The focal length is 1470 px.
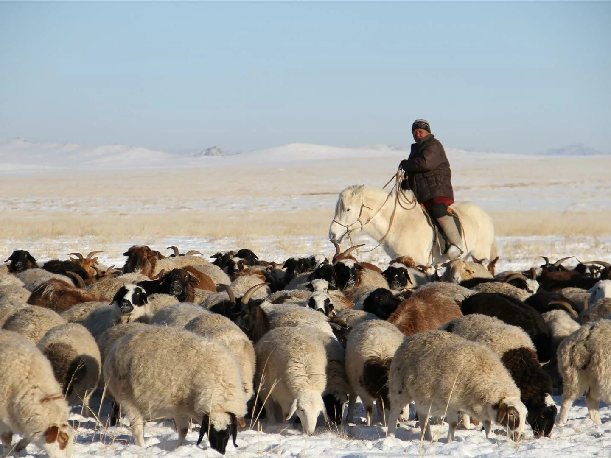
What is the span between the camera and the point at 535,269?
84.8ft

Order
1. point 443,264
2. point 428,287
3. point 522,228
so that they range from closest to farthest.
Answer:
point 428,287, point 443,264, point 522,228

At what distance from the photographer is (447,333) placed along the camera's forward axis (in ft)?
43.1

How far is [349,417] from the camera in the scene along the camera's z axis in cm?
1395

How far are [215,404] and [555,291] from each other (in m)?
10.1

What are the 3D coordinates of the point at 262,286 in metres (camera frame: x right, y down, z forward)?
(-0.61, 0.82, 20.73)

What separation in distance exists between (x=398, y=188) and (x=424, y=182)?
1.51 feet

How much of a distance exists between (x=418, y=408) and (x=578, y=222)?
53.1 meters

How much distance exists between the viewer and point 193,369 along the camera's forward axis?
11.7 meters

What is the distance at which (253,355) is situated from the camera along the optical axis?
13.8 metres

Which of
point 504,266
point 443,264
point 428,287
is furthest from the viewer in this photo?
point 504,266

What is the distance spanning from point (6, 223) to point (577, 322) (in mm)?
48862

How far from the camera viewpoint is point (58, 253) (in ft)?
130

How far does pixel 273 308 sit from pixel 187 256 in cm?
1151

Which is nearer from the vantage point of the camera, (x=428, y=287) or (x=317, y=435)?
(x=317, y=435)

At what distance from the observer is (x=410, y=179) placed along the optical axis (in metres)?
26.6

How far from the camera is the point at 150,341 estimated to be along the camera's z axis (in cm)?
1217

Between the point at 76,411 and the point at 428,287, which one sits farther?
the point at 428,287

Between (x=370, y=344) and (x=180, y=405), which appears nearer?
(x=180, y=405)

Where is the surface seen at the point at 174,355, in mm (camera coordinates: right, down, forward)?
(-1061, 1027, 11896)

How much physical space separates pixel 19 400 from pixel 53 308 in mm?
7637

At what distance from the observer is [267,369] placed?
13708 millimetres

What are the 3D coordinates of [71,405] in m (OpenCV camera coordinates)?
(-2.27, 1.71, 14.26)
